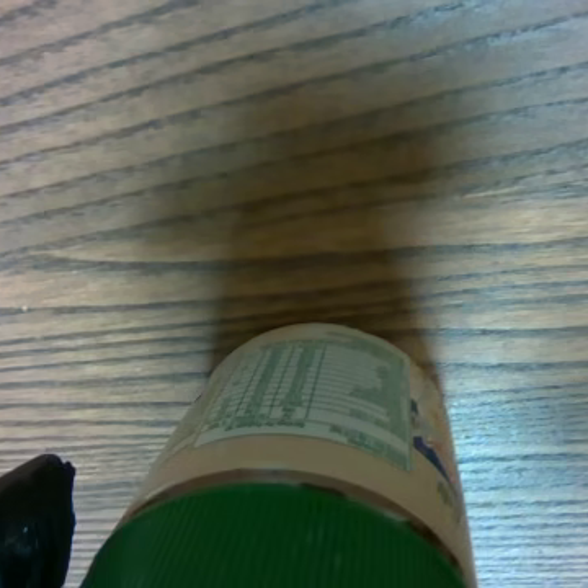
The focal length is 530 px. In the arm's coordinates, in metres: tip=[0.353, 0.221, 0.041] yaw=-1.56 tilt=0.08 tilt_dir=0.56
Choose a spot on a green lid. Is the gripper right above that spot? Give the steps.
Green lid: at (283, 536)
Going straight down, the gripper lands at: (360, 361)
Gap right in the image ≈ -0.008 m
Gap up in the image ≈ 0.011 m (measured in the arm's xy plane; from this camera angle, the point appears below the landing spot)
Image right, in the arm's axes = (cos(yaw), sin(yaw)) = (cos(-1.56), sin(-1.56)) = (0.011, -1.000)
Image up, in the arm's axes = (-sin(yaw), cos(yaw)) = (1.000, 0.011)
Move = gap right · image right + gap up · image up = -0.008 · (0.011, -1.000) + 0.011 · (1.000, 0.011) = (0.011, 0.008) m
Target = tip + move = (0.353, 0.221) + (0.011, 0.008) = (0.364, 0.229) m
Distance to move = √(0.011² + 0.008²) = 0.014 m
Lined up (within 0.02 m)? 0.014 < 0.02, so yes
